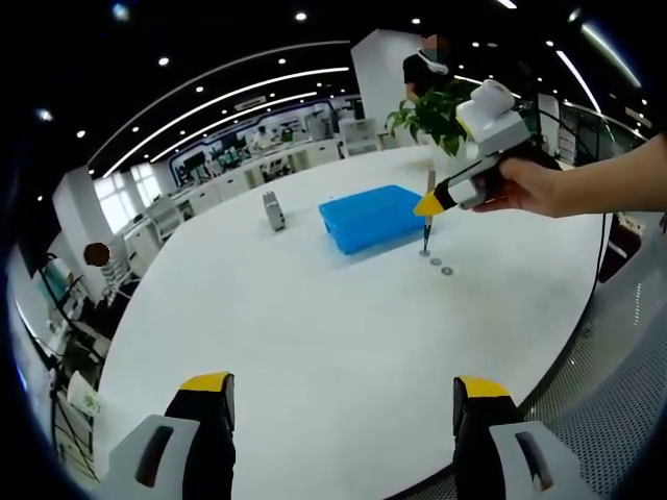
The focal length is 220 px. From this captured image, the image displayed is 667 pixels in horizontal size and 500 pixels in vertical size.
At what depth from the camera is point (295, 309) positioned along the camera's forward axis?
0.896 feet

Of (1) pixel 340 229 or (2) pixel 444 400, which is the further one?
(1) pixel 340 229

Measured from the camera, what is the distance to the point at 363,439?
0.460 feet

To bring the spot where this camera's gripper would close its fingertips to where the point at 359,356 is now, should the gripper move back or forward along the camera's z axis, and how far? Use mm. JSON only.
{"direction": "forward", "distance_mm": 90}

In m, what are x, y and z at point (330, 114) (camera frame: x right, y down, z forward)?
(-0.364, -3.891, 4.442)

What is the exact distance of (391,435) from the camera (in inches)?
5.42

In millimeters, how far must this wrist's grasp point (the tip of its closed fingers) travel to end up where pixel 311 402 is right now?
93

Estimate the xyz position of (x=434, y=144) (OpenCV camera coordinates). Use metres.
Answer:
(0.300, -0.429, 0.612)

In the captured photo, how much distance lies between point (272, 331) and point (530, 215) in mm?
537

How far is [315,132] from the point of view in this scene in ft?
9.34

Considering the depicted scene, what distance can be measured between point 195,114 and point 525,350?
644.4cm

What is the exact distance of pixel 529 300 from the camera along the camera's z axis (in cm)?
19.8

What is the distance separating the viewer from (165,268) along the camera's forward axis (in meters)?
0.50

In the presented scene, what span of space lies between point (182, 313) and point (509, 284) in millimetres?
516

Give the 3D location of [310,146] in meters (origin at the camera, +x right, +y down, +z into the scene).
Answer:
(-0.439, -1.538, 2.382)

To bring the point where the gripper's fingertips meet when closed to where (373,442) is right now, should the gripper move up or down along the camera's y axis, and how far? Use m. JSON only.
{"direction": "down", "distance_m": 0.080}

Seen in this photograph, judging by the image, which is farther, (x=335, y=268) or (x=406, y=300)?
(x=335, y=268)

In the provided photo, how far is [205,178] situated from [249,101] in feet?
7.30

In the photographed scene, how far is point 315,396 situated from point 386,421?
69 millimetres

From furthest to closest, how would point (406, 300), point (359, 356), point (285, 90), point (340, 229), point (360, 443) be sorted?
point (285, 90) > point (340, 229) > point (406, 300) > point (359, 356) > point (360, 443)

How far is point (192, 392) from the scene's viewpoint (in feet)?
0.23

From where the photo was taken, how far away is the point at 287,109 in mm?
4166

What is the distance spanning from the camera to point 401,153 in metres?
0.94

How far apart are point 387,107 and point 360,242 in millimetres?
3386

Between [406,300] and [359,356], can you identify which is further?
[406,300]

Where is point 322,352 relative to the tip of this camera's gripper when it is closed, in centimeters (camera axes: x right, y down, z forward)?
(-2.7, 2.7, 10.1)

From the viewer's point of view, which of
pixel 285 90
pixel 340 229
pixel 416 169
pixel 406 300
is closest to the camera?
pixel 406 300
